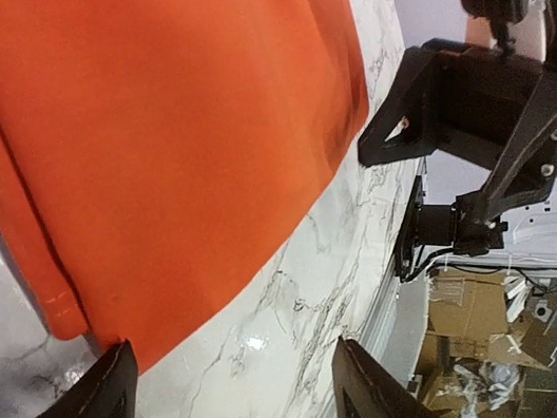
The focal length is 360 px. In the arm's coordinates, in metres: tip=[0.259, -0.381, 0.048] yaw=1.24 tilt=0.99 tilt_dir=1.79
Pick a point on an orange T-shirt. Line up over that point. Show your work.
Orange T-shirt: at (157, 71)
Where the gripper would land: (171, 337)
Offset right in the image ≈ -0.009 m
Offset up in the image ≈ 0.085 m
Image right, in the arm's axes = (cos(yaw), sin(yaw)) = (cos(1.24), sin(1.24)) = (0.325, 0.946)
Image up, in the arm's axes = (-sin(yaw), cos(yaw)) = (-0.946, 0.325)
Move = offset right · image right + offset up · image up = -0.009 · (0.325, 0.946) + 0.085 · (-0.946, 0.325) = (-0.083, 0.019) m
Target = tip + move = (0.259, -0.381) + (-0.083, 0.019) = (0.176, -0.362) m
Length of the move = √((-0.083)² + 0.019²) = 0.085 m
Lined up before moving (within 0.02 m)? 0.085 ≥ 0.02, so no
